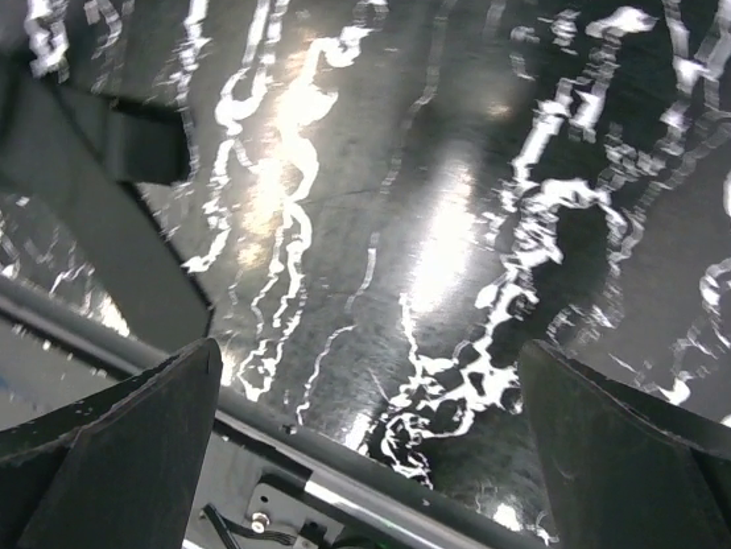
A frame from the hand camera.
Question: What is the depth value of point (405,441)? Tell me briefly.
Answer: The camera is 33.1cm from point (405,441).

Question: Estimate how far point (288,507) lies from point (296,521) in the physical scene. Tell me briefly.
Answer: Roughly 1.3cm in a straight line.

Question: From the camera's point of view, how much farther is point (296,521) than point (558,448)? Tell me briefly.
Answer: About 25.3cm.

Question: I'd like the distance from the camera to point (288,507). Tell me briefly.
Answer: It's about 36.8cm away.

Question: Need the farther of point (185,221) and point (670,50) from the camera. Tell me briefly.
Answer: That's point (185,221).

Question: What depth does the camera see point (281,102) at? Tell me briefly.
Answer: It's 28.0cm away.

